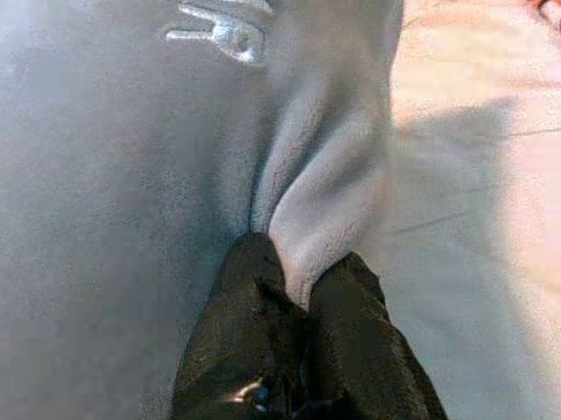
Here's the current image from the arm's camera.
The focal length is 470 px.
point [467, 35] depth estimate: 16.4in
camera range to point [271, 100]: 4.1in
Euclidean point [201, 206]–point [312, 322]: 1.3in
point [271, 100]–point [524, 62] distance: 12.2in
point [201, 206] depth: 3.7in
sensor-to-point [168, 360] distance: 3.1in
closest between point [327, 383] and point [524, 62]: point [327, 383]
point [467, 35] distance from point [168, 360]: 16.5in
